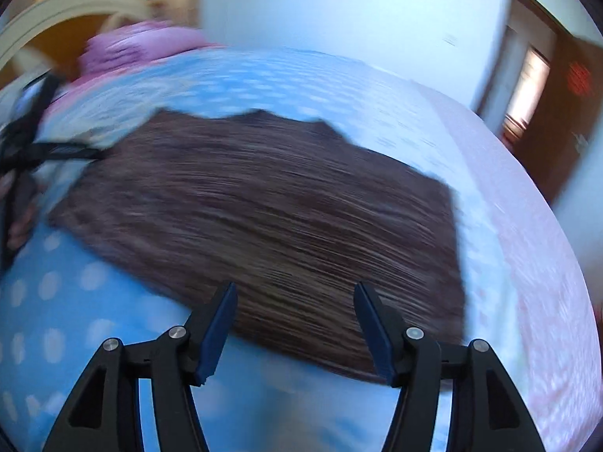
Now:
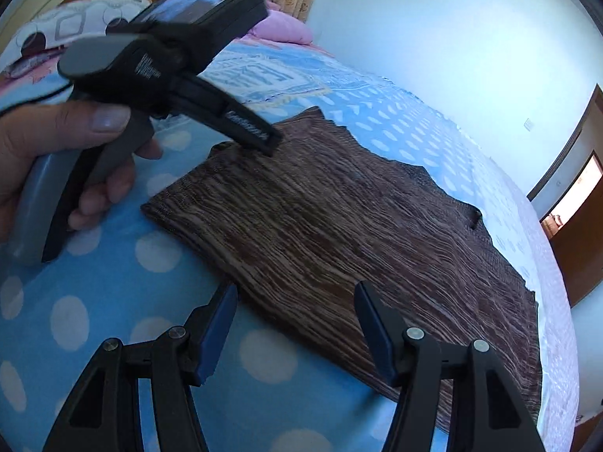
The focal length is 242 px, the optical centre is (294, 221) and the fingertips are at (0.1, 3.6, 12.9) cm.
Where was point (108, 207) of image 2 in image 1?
[30, 229]
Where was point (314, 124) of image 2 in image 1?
[157, 120]
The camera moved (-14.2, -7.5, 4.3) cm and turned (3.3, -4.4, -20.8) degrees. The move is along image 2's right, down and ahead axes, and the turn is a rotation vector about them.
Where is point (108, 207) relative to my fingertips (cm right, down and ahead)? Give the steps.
Match in image 1: (30, 229)
Lens distortion: too large to triangulate
Estimated depth: about 12.2 cm
Right of the camera: about -12.0 cm
Down from the camera: about -0.9 cm
Offset = (right, down, depth) - fingertips = (-12.0, -0.9, 12.2) - (0.1, 3.6, 12.9) = (-12.1, -4.5, -0.7) cm
Would closing now pinch that exact spot? no
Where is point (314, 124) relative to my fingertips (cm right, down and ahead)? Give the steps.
Match in image 1: (157, 120)
Lens distortion: too large to triangulate
Estimated depth: about 27.3 cm
Right of the camera: about 2.4 cm
Down from the camera: about -11.7 cm
Offset = (right, down, depth) - fingertips = (2.4, -11.7, 27.3) - (0.1, 3.6, 12.9) = (2.3, -15.3, 14.4) cm
Would closing now pinch that exact spot? no
